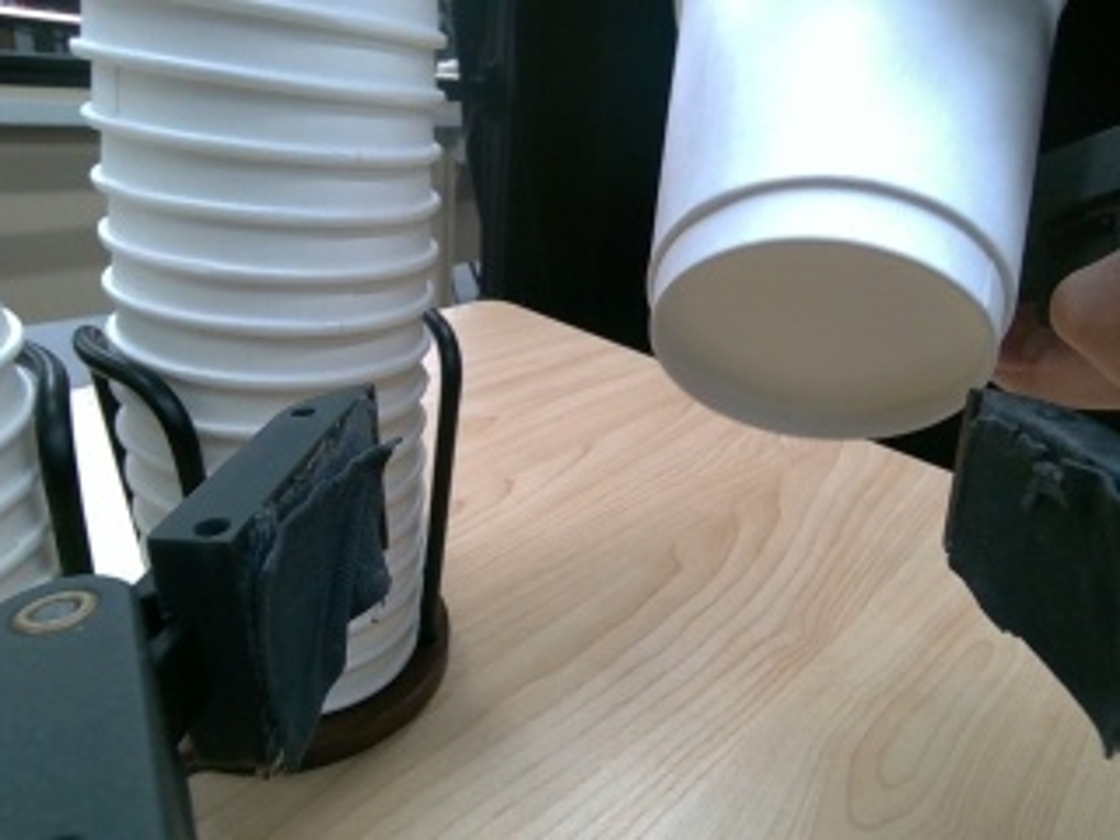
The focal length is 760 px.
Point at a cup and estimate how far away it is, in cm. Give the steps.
Position in the image: (855, 106)
Edge pixels: (664, 185), (1022, 229)
Size in the image = sqrt((1022 - 664)^2 + (229 - 185)^2) = 361 px
Actual size ≈ 5.7 cm
Depth = focal length * actual size / size in the image = 760 * 5.7 / 361 = 12.0 cm
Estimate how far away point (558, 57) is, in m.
1.505
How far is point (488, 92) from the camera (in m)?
1.572
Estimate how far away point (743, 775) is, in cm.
24.9
